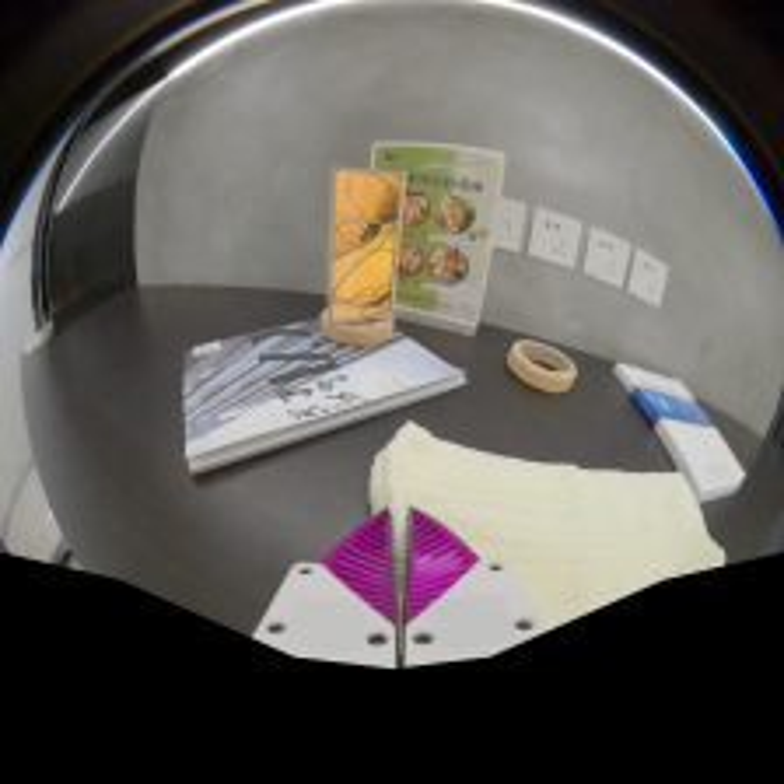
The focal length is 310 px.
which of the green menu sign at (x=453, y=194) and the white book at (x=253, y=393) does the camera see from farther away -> The green menu sign.
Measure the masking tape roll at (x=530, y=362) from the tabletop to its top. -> ~1.1 inches.
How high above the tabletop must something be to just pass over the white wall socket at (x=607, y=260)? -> ~8.9 inches.
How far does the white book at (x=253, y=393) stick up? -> ~0.6 inches.
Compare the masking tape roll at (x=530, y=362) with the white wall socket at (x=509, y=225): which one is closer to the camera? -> The masking tape roll.
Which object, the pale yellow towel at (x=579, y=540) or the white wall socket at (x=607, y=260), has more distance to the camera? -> The white wall socket.
